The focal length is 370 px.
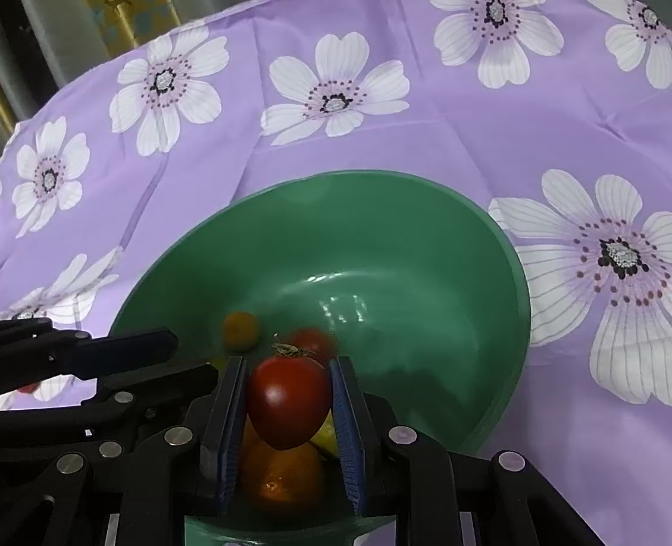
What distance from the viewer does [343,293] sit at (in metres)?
0.24

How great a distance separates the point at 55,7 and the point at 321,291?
117.3cm

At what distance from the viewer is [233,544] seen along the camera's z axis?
0.08 meters

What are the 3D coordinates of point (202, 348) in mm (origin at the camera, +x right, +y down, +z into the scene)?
(-87, 50, 225)

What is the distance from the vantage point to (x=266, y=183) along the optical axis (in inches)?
15.18

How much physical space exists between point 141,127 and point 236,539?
63.9 centimetres

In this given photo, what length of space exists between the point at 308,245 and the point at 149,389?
15.0 cm

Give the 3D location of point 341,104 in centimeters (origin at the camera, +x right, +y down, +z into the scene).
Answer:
(1.5, -26.4, 53.5)

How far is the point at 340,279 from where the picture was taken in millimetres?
246

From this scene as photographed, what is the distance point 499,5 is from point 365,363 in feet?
1.81

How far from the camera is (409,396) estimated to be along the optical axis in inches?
7.25

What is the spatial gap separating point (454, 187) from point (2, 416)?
0.35 metres

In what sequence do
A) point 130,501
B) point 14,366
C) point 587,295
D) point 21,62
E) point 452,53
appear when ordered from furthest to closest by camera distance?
point 21,62
point 452,53
point 587,295
point 14,366
point 130,501

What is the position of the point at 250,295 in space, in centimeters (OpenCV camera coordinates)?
(-5.8, 1.5, 24.8)

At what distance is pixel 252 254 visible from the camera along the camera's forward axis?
241 millimetres

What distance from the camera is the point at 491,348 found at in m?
0.16

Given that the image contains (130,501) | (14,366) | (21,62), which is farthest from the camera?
(21,62)

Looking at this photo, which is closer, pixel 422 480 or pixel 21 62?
pixel 422 480

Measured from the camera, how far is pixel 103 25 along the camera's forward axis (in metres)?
0.73

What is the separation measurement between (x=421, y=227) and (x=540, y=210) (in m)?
0.15

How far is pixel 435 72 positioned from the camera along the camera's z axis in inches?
20.03

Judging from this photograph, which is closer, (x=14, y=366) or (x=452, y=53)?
(x=14, y=366)
